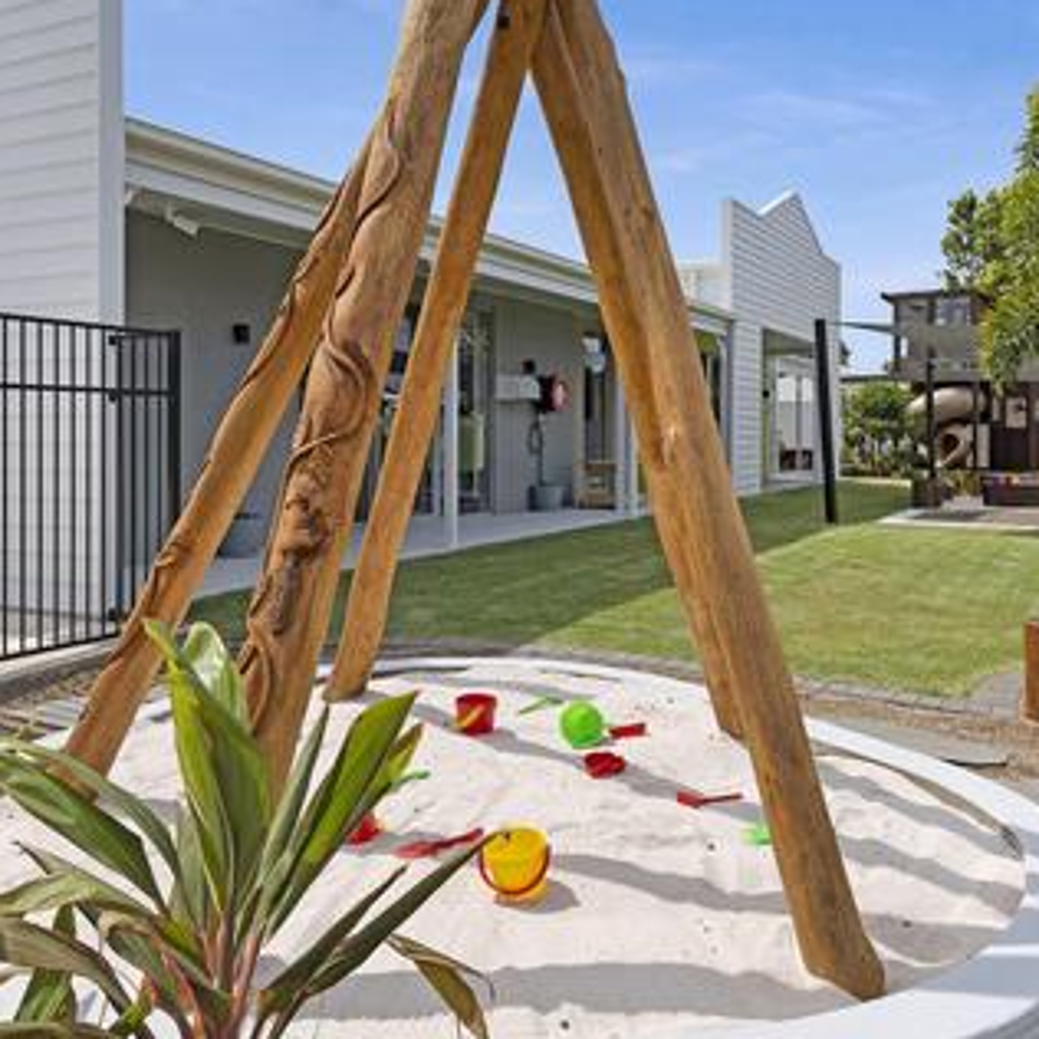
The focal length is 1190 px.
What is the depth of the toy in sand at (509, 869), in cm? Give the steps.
Opposite edges: (514, 826), (514, 903)
Actual size ≈ 18.0 cm
Apparent size = 903 − 826 = 77 px
Depth = focal length × actual size / apparent size = 1190 × 18.0 / 77 = 278.2 cm
